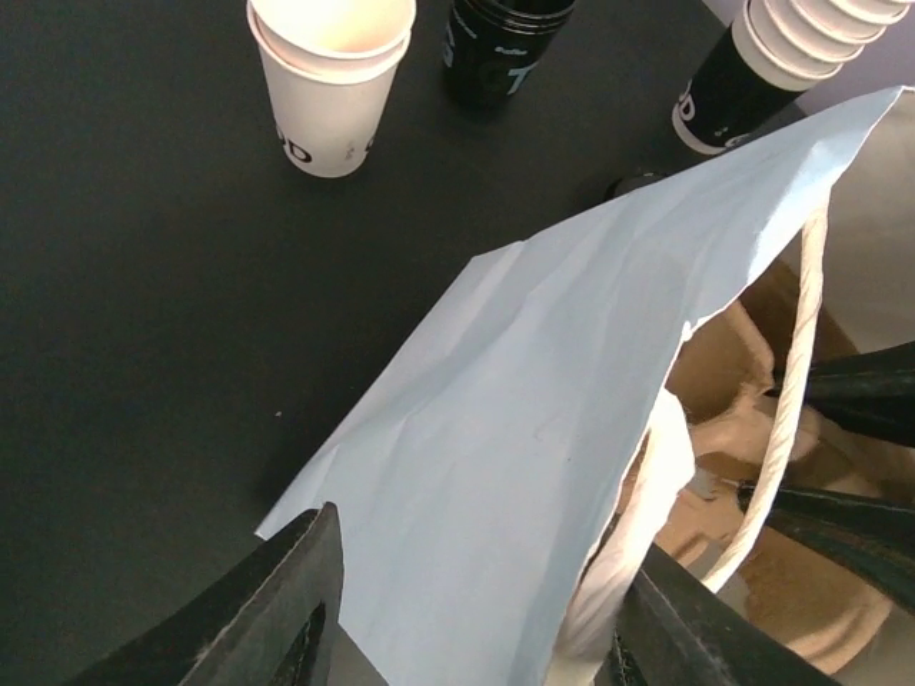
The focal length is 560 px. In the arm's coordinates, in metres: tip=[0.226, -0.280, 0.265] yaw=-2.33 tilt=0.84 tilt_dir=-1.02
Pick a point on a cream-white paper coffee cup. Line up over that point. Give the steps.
Cream-white paper coffee cup: pixel (329, 107)
Going straight down, the gripper lands at: (347, 549)
Gap right in the picture ≈ -0.035 m
Gap up in the picture ≈ 0.237 m
Picture right, in the arm's axes = (cos(yaw), sin(yaw)) = (cos(-2.33), sin(-2.33)) = (-0.688, -0.725)
Picture up, in the arm's axes = (-sin(yaw), cos(yaw)) = (0.725, -0.688)
Move = gap right × picture right + gap up × picture up = -0.035 × (-0.688, -0.725) + 0.237 × (0.725, -0.688) = (0.196, -0.138) m
Goal = tip + move = (0.226, -0.280) + (0.196, -0.138) = (0.422, -0.418) m
Length of the move = √(0.196² + (-0.138)²) = 0.240 m
Lined up before the move (within 0.02 m)? 0.240 ≥ 0.02, so no
